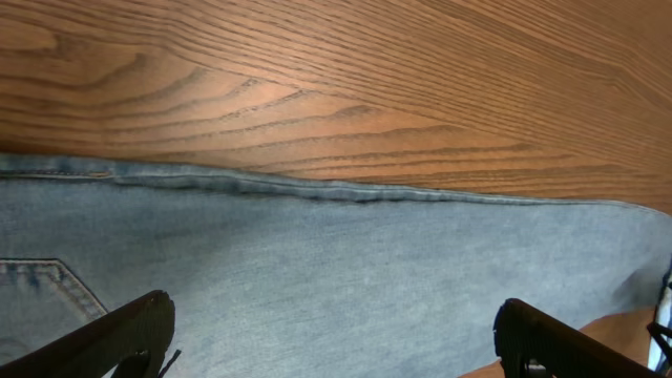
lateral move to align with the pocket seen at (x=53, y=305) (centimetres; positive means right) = -16.4
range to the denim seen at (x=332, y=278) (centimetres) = 27.0
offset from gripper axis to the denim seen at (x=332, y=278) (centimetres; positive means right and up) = -0.3, -11.0
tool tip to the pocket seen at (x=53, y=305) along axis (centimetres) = 7.5
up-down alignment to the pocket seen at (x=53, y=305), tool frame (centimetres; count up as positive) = -7.3
